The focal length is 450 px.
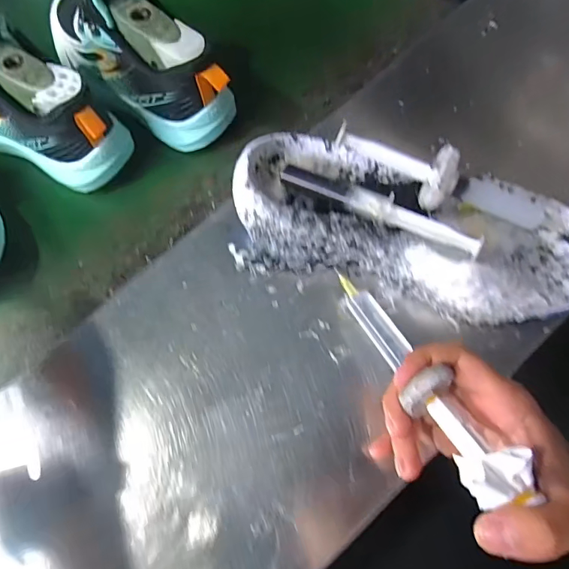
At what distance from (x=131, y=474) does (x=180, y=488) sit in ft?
0.109

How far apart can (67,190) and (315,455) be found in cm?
31.5

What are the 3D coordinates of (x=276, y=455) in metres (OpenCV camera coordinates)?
(-0.005, 0.115, 0.295)

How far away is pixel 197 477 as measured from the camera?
292 millimetres

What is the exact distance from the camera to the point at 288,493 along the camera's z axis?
287mm

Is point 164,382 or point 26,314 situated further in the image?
point 26,314

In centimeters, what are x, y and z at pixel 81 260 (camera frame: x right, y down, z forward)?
(-17.5, -2.0, 37.8)

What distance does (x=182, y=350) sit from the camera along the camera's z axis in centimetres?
32.1

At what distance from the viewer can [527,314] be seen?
29.4 centimetres

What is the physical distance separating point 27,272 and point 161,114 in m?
0.178

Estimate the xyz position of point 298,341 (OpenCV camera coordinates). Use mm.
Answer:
(10, 41, 318)

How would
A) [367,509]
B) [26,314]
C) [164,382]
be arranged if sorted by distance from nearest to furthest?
[367,509], [164,382], [26,314]

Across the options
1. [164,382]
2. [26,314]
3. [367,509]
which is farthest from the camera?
[26,314]

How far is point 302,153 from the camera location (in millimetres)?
330

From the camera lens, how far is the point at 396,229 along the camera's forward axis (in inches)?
11.76

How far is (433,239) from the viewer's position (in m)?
0.295

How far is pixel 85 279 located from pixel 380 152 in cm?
25.6

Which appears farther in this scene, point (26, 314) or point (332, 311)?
point (26, 314)

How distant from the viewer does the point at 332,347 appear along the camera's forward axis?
0.316 m

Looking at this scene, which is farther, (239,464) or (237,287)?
(237,287)

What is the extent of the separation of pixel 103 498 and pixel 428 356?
0.226 metres

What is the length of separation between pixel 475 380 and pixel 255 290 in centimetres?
16.2

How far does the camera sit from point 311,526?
27.9 cm
